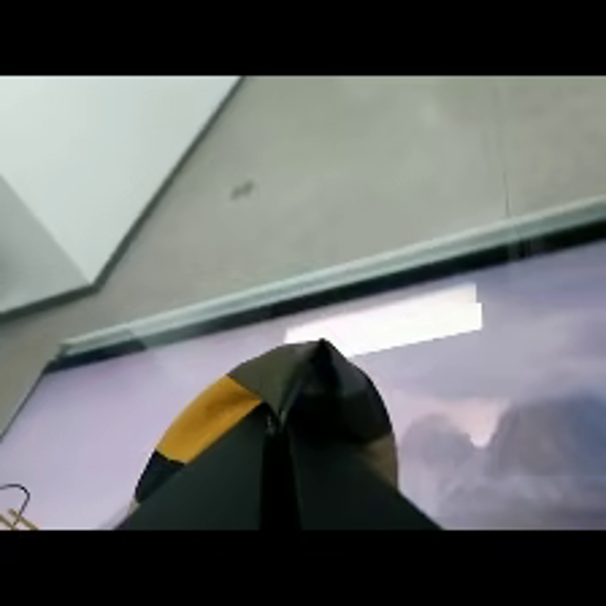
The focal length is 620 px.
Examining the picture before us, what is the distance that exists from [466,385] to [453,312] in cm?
15.5

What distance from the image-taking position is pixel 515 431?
2.300ft

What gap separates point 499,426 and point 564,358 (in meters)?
0.12

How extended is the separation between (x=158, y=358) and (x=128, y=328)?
17.9 cm

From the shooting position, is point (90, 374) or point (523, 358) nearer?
point (523, 358)

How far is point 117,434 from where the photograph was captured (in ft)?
3.45

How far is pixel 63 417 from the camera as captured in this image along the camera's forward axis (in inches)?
46.35

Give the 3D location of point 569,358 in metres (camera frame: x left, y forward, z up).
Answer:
(-0.366, 0.744, -0.026)

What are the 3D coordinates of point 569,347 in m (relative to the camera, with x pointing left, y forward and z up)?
(-0.372, 0.757, -0.013)

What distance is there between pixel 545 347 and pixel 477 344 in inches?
3.41

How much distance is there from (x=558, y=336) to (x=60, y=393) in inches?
36.21

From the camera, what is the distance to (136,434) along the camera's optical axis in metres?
1.03

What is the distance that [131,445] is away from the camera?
1011 mm

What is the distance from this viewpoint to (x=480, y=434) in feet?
2.36

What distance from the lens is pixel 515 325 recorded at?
82.6cm

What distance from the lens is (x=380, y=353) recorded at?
35.84 inches

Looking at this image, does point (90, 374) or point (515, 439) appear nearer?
point (515, 439)

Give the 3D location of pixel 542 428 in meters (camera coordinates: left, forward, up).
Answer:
(-0.308, 0.686, -0.102)

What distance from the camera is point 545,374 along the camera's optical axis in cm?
74.1

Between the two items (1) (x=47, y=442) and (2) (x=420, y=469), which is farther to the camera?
(1) (x=47, y=442)

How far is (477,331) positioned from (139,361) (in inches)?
25.42
